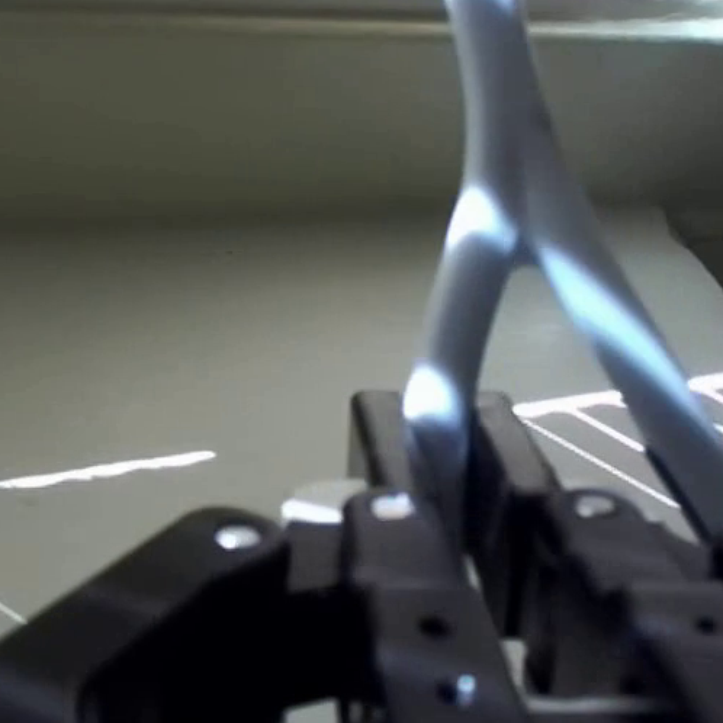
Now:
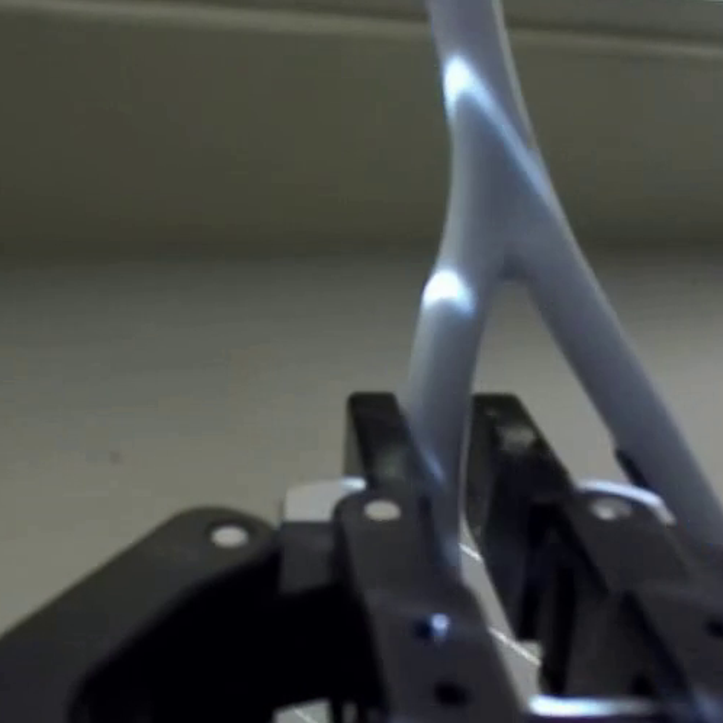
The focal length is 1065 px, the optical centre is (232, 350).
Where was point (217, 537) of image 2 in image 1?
on the gripper
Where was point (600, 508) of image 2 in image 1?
on the gripper
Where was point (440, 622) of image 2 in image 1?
on the gripper
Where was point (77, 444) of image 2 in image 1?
out of view
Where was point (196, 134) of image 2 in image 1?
out of view
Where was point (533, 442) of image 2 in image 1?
on the gripper
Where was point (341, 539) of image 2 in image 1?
on the gripper
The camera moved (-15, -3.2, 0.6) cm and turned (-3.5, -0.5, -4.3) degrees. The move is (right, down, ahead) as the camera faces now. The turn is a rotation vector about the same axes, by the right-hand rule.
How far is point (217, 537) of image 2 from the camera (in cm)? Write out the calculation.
Same point in image 1: it moves with the camera, so can't triangulate
Depth by eye: about 11.8 cm
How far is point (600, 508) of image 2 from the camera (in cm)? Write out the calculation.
Same point in image 1: it moves with the camera, so can't triangulate
Depth by eye: about 12.8 cm
